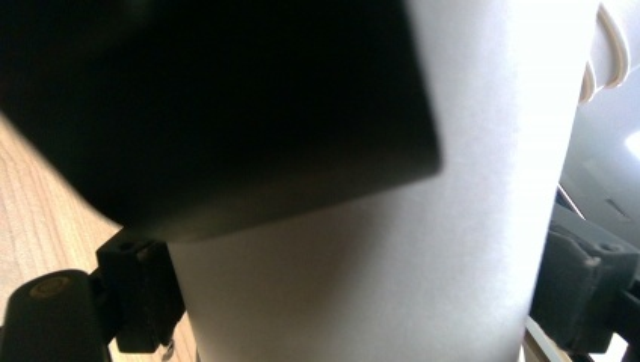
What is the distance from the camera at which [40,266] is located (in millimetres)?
139

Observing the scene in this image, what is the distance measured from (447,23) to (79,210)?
191 millimetres

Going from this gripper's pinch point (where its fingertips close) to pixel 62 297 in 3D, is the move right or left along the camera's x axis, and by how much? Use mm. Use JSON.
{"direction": "left", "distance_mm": 53}

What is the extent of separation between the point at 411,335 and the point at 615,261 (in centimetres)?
4.1

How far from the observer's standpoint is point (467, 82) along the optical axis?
40mm

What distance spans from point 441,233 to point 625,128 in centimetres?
433.0

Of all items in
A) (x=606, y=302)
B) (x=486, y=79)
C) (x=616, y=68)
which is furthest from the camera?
(x=616, y=68)

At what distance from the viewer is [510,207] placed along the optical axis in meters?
0.049

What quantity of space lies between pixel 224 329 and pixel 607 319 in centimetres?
7.6

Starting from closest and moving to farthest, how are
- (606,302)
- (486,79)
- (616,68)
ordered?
1. (486,79)
2. (606,302)
3. (616,68)

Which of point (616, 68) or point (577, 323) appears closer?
point (577, 323)

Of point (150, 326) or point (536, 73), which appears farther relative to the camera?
point (150, 326)

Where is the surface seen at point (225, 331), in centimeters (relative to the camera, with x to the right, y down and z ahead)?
(-1.8, 2.8, 6.1)

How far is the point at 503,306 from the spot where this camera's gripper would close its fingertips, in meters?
0.061

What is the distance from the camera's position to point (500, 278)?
55 mm

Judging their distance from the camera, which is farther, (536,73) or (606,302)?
(606,302)

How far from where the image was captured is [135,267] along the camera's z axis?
0.204 ft

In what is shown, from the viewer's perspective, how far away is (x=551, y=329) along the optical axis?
0.072 meters

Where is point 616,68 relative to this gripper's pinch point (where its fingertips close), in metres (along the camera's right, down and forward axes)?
(0.152, -0.067, 0.064)

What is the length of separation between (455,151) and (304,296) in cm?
3.2

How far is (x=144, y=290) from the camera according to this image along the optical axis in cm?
6.3

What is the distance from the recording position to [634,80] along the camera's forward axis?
310.0 cm

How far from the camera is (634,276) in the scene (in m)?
0.062

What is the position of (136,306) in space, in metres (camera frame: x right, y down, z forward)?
(-0.036, 0.025, 0.064)

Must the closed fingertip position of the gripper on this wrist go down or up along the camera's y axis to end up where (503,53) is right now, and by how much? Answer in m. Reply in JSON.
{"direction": "up", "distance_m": 0.022}

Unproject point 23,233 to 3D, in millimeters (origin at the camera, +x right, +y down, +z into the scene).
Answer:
(-126, 22, 139)
